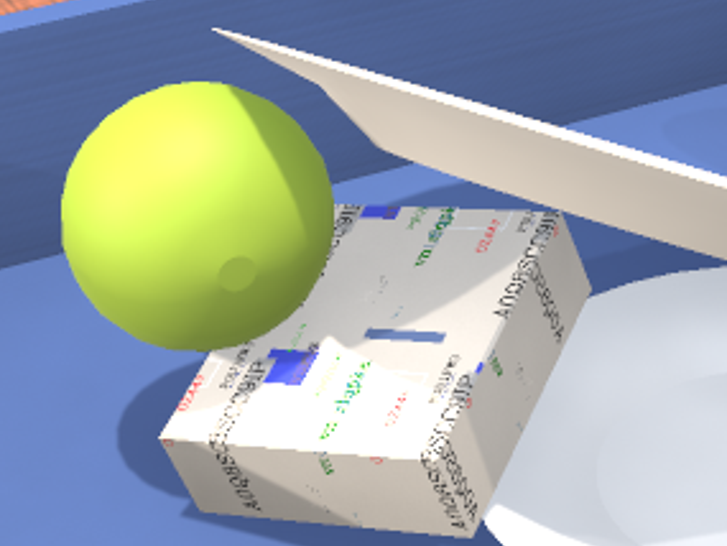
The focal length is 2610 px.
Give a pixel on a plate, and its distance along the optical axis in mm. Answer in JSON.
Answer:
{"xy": [656, 192], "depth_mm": 544}

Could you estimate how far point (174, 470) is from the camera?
65.1 centimetres

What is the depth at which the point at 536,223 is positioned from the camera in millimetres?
629

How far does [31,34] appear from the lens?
0.696 metres

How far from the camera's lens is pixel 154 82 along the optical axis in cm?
71.6

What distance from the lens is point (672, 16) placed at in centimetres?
76.7

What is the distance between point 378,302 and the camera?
62.8 centimetres

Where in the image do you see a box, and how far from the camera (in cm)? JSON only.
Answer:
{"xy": [389, 376], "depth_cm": 60.7}
